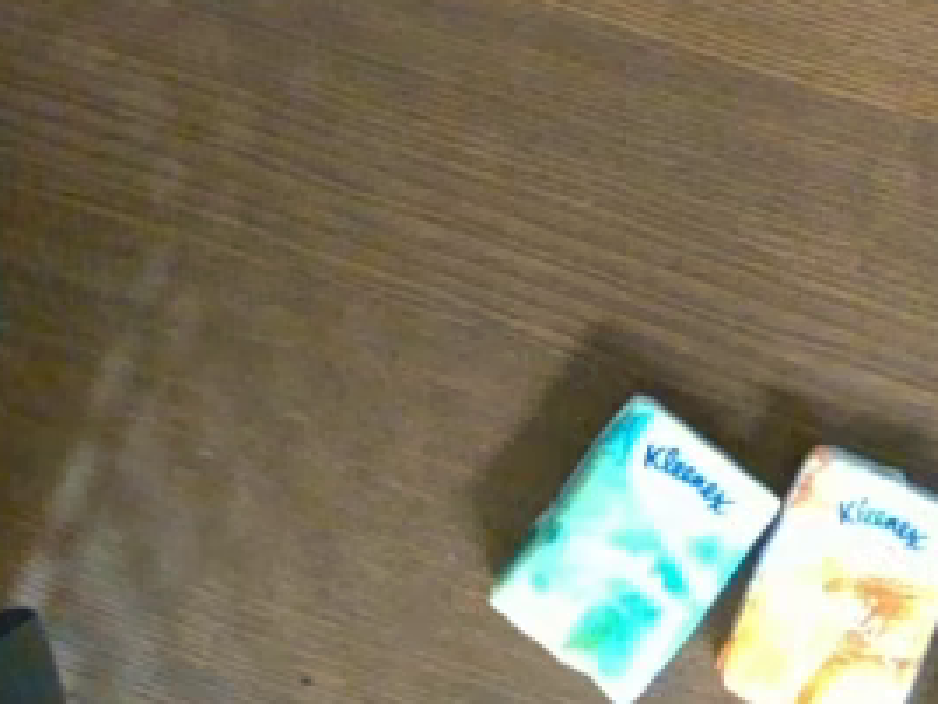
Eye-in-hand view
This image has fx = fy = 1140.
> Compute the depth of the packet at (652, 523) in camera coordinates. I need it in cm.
The packet at (652, 523) sits about 32.7 cm away.
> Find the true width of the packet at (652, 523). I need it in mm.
That'd be about 52 mm.
